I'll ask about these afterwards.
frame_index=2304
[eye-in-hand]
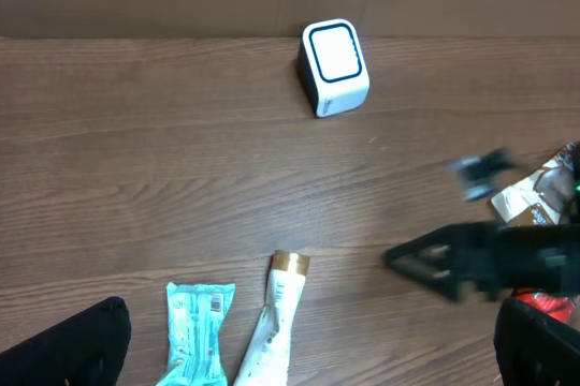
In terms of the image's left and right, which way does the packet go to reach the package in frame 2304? Left.
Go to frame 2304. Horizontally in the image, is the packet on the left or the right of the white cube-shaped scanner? Right.
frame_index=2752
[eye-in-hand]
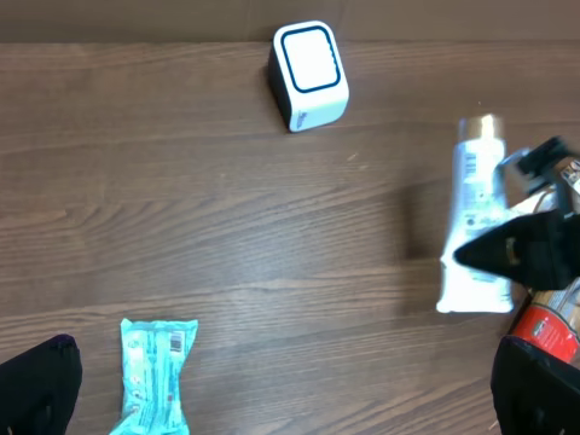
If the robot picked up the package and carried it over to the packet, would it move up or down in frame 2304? Up.
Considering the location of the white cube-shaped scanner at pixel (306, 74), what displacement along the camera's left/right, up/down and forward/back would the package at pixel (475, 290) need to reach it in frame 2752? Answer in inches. Left by 7.0 inches, then up by 10.7 inches, then forward by 4.0 inches.
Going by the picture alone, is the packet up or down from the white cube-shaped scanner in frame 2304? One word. Down.
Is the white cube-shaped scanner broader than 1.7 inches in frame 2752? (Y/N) Y.
